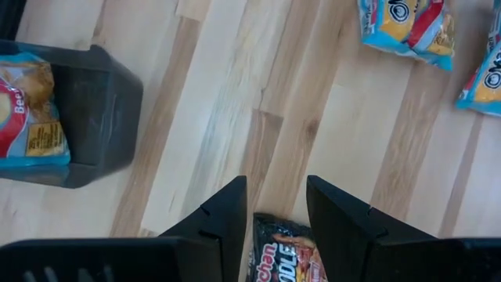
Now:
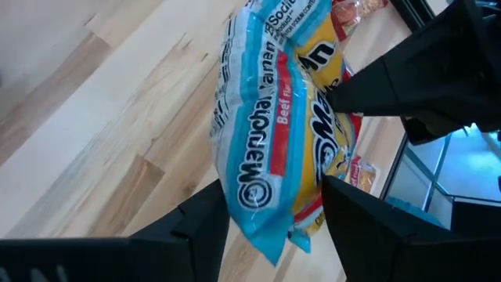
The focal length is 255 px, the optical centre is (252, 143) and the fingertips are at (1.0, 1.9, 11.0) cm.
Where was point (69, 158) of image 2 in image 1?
[203, 127]
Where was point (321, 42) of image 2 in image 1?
out of view
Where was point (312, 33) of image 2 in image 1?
out of view
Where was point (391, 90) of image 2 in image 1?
out of view
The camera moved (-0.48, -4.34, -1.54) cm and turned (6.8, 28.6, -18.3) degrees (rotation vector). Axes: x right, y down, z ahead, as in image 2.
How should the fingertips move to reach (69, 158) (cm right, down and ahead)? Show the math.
In image 1: (203, 127)
Lens distortion: small
Without the rotation = (203, 127) rotated by (-6.8, -28.6, 18.3) degrees = (51, 115)
Disparity in y = 115 - 158 = -43 px
Pixels from centre = 115 - 143 = -28 px
Depth = (focal length * move down - pixels from centre * move ahead) / disparity = (255 * (-4.34) - (-28) * (-1.54)) / (-43) = (-1106.7 - 43.12) / (-43) = -1149.82 / (-43) = 26.7 cm
Right of the camera ≈ -19.5 cm
Down from the camera ≈ 1.6 cm
Offset = (right, down, depth) - fingertips = (-19.5, 1.6, 26.7) - (1.0, 1.9, 11.0) = (-20.5, -0.3, 15.7) cm
Between the fingers? no
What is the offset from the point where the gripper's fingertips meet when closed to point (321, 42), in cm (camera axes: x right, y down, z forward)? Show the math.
In image 1: out of view, so can't triangulate
Estimated depth ≈ 13.1 cm
Right of the camera = (x - centre x) * depth / focal length = (321 - 252) * 13.1 / 255 = 3.5 cm
Down from the camera = (y - centre y) * depth / focal length = (42 - 143) * 13.1 / 255 = -5.2 cm
Offset = (right, down, depth) - fingertips = (3.5, -5.2, 13.1) - (1.0, 1.9, 11.0) = (2.5, -7.1, 2.1) cm
Between the fingers? no
